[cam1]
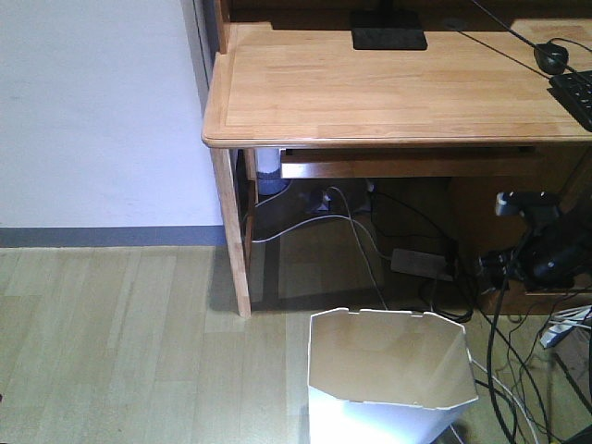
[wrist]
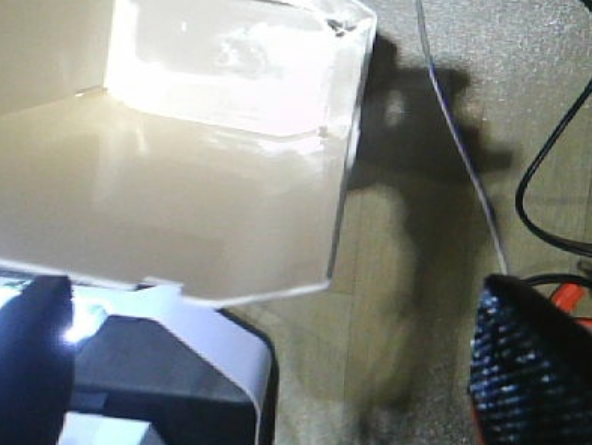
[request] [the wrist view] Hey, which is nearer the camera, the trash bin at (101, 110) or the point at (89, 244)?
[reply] The point at (89, 244).
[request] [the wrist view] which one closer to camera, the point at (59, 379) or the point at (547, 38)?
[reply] The point at (59, 379).
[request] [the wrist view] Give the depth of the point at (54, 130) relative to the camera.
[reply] Roughly 0.61 m.
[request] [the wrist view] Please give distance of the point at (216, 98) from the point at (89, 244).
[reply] Roughly 0.40 m.
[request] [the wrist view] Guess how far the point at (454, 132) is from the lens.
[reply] Roughly 0.81 m.
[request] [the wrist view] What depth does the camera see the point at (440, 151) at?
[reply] Roughly 0.81 m.
